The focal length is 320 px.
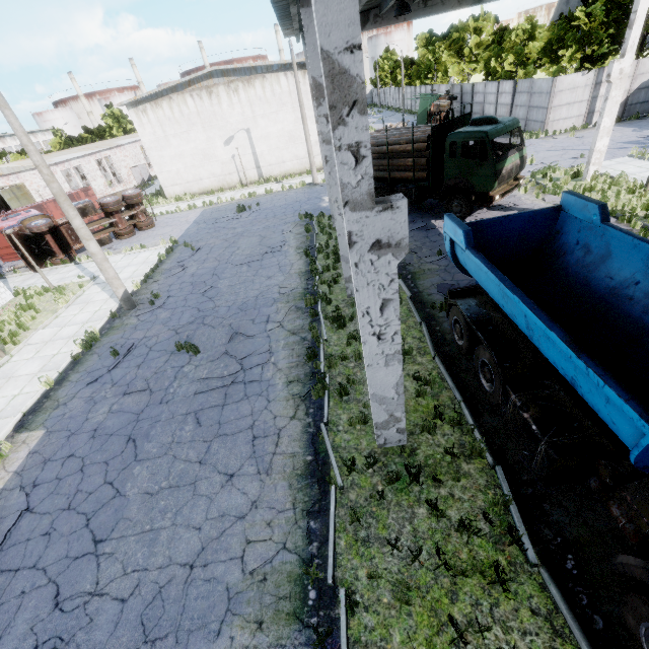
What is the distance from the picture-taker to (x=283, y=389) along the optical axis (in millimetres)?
8492

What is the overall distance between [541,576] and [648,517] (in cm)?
170

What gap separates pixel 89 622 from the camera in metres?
5.16

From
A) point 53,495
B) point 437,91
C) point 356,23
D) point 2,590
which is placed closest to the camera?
point 356,23

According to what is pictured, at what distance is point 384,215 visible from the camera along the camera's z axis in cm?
391

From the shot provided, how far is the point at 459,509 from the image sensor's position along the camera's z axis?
5500 mm

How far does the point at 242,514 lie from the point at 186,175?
32121 millimetres

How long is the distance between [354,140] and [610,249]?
6015 millimetres

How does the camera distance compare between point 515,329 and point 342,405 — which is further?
point 342,405

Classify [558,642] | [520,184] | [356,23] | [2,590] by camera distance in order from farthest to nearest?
[520,184] → [2,590] → [558,642] → [356,23]

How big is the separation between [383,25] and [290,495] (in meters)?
16.5

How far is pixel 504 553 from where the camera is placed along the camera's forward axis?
4.91m

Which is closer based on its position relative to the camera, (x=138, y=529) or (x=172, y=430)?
(x=138, y=529)

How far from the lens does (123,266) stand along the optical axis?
1869 centimetres

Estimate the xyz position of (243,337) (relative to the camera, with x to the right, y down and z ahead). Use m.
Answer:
(-2.67, 0.42, 10.76)

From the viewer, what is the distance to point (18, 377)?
1123cm

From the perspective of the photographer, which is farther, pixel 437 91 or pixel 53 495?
pixel 437 91

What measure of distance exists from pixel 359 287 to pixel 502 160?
1252 cm

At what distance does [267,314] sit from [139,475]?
20.1 feet

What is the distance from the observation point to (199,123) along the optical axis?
1106 inches

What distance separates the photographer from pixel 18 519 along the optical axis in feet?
22.4

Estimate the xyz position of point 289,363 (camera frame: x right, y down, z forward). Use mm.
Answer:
(-1001, 1118, 9289)

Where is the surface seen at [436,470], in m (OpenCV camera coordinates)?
(2.11, 2.74, 6.11)
